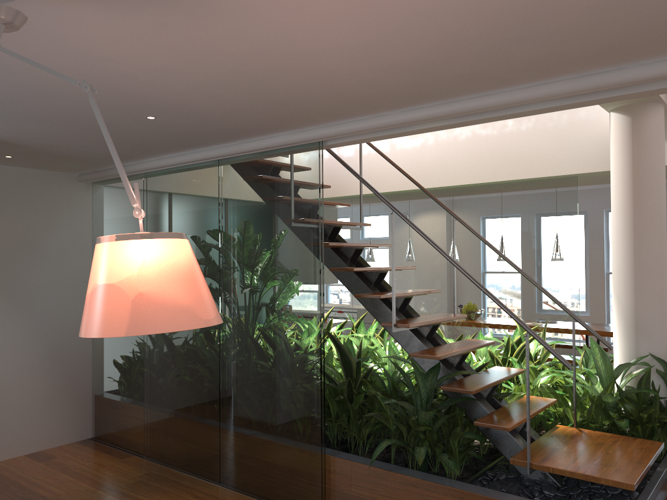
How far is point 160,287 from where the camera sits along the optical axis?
136 centimetres

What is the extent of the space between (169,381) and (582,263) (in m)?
7.27

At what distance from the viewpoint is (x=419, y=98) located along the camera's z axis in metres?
2.81

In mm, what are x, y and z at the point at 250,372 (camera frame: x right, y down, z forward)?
(-552, 816, 3841)

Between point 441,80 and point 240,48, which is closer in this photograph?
point 240,48

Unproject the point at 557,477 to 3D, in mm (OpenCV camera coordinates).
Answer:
(1214, 1232, 3125)

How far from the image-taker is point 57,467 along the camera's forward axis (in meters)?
4.40

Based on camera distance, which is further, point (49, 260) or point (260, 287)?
point (49, 260)

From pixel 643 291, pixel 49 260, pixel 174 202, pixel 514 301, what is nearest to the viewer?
pixel 643 291

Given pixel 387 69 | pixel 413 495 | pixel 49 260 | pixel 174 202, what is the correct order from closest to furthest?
pixel 387 69 → pixel 413 495 → pixel 174 202 → pixel 49 260

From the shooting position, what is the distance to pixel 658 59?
228cm

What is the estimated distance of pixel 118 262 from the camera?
4.49 ft

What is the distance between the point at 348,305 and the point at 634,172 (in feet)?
11.2

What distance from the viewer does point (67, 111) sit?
9.83ft

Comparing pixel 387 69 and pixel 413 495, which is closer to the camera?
pixel 387 69

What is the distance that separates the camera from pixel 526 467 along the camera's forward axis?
2934 mm

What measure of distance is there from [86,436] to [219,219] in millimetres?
2554

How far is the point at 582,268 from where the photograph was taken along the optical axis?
9.34 meters

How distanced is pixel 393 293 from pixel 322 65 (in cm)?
154

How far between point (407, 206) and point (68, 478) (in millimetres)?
3852

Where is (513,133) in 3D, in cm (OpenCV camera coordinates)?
(160, -104, 513)

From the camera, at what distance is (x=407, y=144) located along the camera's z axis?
19.0ft

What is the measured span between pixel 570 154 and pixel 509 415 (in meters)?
2.55
